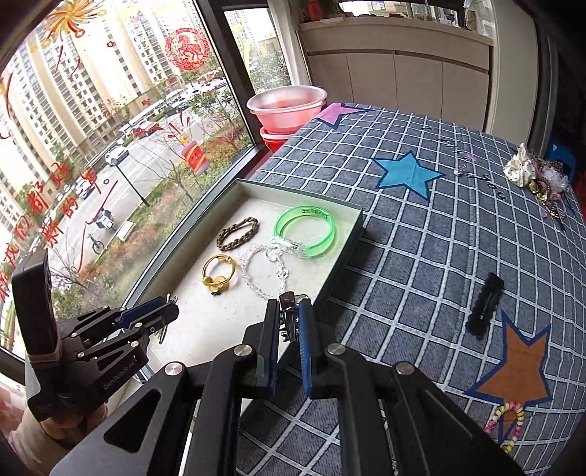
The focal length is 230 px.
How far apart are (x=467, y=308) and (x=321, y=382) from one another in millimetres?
220

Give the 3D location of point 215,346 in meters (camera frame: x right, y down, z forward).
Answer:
(-0.081, 0.109, 0.228)

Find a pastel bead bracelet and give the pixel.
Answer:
(507, 424)

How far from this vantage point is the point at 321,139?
1.412 ft

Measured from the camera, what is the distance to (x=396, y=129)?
401 mm

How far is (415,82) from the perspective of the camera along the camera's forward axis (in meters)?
0.856

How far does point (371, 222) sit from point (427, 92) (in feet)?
4.144

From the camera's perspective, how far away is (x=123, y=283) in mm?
814

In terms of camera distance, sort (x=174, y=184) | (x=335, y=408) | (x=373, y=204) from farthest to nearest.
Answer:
1. (x=174, y=184)
2. (x=373, y=204)
3. (x=335, y=408)

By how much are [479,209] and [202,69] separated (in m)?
1.195

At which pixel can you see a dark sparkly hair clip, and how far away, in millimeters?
(289,315), 126 millimeters

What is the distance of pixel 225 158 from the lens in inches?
44.39

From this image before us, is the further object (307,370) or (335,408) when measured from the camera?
(335,408)

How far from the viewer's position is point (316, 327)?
0.092 m

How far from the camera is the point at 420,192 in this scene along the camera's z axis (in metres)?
0.286

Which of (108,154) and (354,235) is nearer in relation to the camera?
(354,235)

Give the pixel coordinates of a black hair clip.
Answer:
(485, 309)

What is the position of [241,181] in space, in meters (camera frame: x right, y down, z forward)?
(-0.074, -0.110, 0.345)

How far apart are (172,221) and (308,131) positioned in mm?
796

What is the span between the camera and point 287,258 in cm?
27.3
